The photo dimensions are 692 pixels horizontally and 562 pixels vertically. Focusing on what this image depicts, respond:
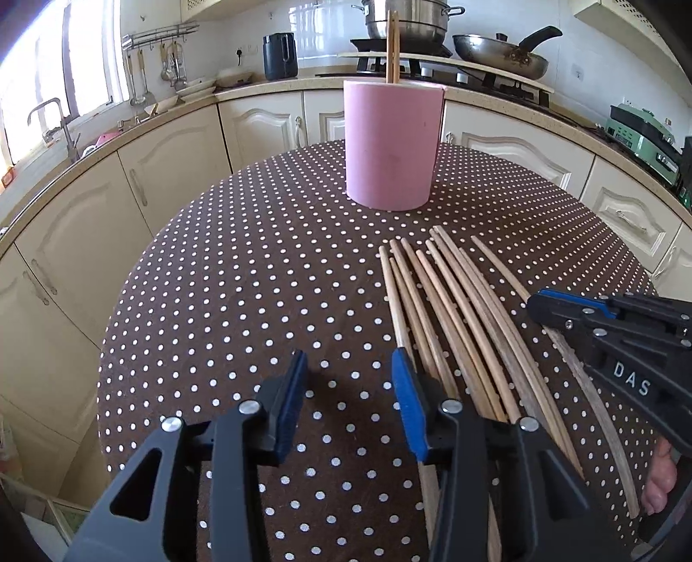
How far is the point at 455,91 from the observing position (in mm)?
458

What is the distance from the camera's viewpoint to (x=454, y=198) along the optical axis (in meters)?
0.245

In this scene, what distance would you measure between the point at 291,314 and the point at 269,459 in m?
0.098

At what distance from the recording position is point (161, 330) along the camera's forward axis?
14.5 cm

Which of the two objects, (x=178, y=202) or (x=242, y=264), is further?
(x=178, y=202)

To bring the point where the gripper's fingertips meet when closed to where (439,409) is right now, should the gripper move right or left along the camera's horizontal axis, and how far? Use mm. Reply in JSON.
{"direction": "right", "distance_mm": 30}

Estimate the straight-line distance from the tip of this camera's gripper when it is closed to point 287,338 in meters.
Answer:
0.037

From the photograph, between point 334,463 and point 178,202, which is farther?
point 178,202

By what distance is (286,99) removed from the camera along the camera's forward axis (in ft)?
2.158

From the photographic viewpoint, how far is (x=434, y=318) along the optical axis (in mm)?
149

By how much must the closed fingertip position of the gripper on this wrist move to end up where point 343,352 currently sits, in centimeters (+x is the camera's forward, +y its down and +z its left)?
(0.6, -0.2, 0.2)

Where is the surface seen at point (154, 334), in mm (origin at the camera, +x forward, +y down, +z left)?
(142, 30, 130)

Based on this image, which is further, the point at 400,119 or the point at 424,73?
the point at 424,73

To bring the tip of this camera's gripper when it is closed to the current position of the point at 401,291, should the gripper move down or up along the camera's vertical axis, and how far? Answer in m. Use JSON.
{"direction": "up", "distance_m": 0.034}

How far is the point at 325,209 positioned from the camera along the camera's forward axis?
0.749 feet

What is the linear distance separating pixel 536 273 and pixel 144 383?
0.285 metres

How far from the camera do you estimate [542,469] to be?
4.7 cm

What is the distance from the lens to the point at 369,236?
20.1cm

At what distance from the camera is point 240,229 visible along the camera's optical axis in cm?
21.4

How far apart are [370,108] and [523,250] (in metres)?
0.170

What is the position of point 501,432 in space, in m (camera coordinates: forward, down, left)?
(0.067, 0.047, -0.049)

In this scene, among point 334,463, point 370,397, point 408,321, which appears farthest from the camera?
point 408,321

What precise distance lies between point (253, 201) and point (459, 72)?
0.749m

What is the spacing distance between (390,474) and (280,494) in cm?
4.9

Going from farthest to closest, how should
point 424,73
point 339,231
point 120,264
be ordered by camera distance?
point 120,264 → point 424,73 → point 339,231

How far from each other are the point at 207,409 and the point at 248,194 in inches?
8.67

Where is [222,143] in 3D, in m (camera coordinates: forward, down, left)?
(0.864, -0.587, 0.506)
